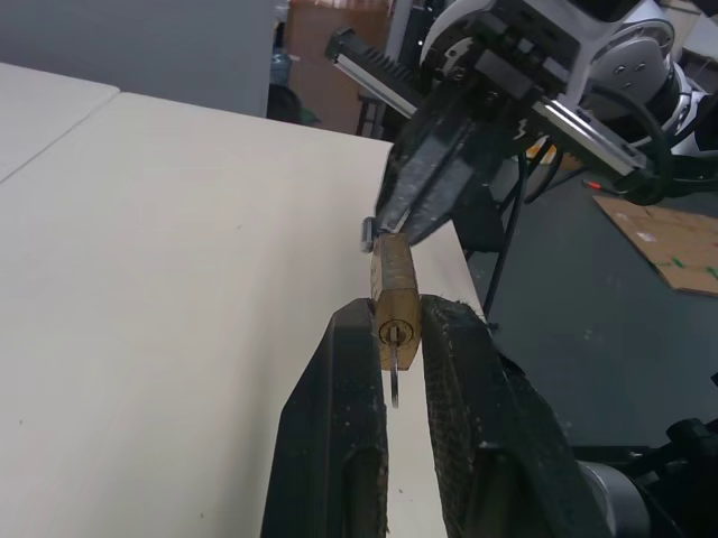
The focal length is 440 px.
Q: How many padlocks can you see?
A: I can see one padlock.
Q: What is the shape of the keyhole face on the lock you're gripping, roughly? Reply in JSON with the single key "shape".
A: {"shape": "hexagonal"}
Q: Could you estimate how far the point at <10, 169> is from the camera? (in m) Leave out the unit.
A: 0.356
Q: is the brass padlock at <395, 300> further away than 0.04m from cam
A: Yes
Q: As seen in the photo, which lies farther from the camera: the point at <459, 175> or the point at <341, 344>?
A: point at <459, 175>
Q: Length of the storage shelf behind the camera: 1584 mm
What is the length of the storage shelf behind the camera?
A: The storage shelf behind the camera is 1584 mm long.
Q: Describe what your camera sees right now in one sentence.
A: My dark gripper fingers are holding a brass padlock with a key in it above a white tabletop, while another robot gripper reaches in at the padlock's far end.
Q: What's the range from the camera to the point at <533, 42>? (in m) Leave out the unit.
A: 0.138
